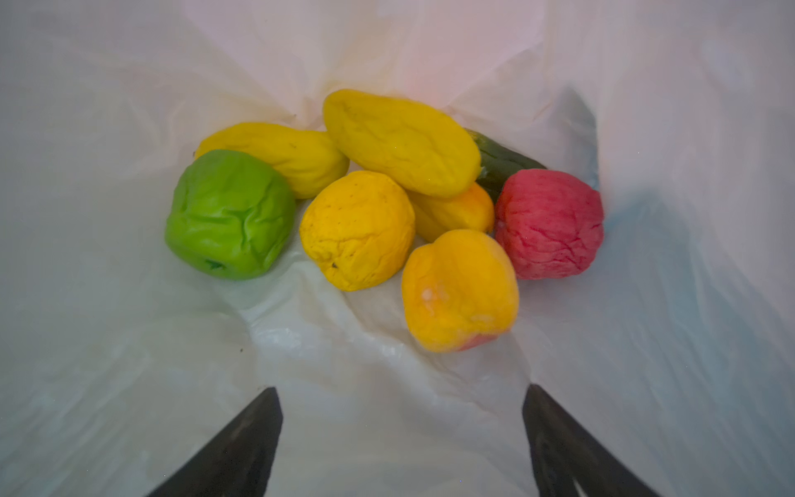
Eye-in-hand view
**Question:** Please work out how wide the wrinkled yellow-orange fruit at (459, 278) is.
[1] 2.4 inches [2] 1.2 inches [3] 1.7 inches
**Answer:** 1

